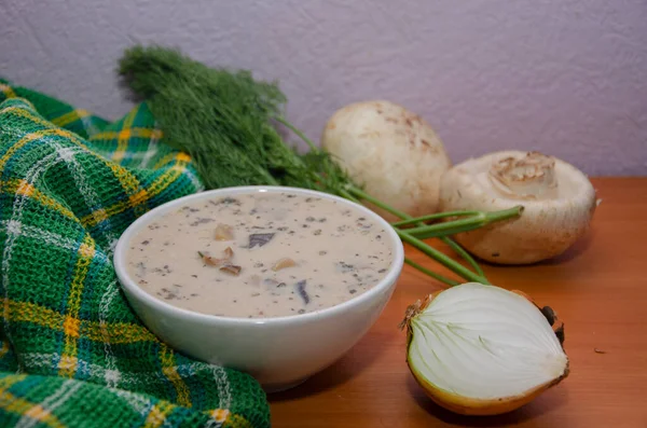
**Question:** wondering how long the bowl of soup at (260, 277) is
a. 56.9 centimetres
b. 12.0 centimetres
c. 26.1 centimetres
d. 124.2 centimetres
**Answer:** b

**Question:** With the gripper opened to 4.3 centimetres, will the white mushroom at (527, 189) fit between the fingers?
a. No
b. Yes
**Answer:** a

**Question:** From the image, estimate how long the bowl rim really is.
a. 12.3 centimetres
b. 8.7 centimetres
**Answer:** a

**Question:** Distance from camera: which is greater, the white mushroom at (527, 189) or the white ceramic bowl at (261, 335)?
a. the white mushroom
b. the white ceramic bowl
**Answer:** a

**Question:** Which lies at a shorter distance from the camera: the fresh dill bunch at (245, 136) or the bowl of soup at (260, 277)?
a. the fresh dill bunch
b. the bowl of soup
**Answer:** b

